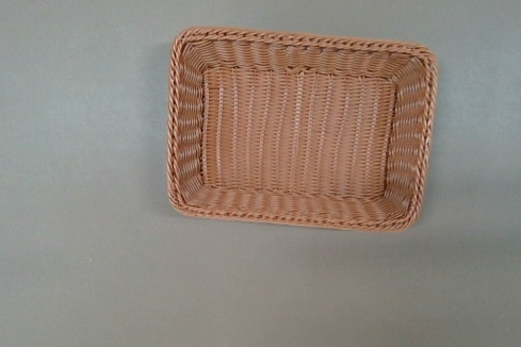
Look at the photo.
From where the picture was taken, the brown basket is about 23.5 inches away.
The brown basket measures 13.4 inches across.
